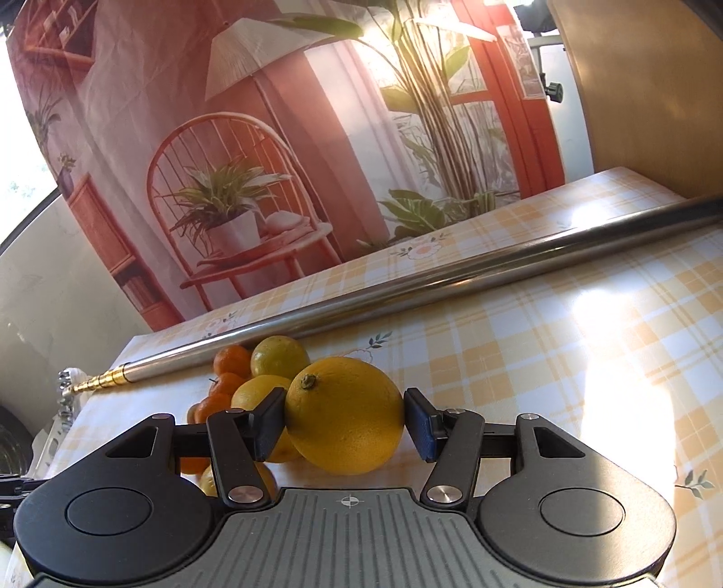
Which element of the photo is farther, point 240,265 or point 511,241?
point 240,265

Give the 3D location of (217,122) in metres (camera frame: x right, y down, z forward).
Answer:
(-0.262, -0.399, 0.578)

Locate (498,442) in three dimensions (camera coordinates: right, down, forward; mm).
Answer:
(44, 36, 87)

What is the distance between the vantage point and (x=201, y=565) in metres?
0.04

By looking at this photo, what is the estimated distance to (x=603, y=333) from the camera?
0.17 metres

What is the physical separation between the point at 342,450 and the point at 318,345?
0.607 feet

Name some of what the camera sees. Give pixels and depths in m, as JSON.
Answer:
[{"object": "large lemon", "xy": [345, 414], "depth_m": 0.118}]

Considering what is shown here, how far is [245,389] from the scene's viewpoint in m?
0.21

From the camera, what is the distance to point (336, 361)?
5.24 inches

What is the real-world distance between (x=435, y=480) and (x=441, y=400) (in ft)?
0.47

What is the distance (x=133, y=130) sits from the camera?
59.8cm

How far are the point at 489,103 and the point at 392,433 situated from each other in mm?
593

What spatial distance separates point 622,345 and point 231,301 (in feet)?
2.87

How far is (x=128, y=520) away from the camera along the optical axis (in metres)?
0.04

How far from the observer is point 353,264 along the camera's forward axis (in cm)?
41.1

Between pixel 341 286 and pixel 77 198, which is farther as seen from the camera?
pixel 77 198

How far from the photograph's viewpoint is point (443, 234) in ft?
1.24

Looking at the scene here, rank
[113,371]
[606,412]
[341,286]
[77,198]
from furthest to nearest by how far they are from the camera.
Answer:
[77,198] → [113,371] → [341,286] → [606,412]
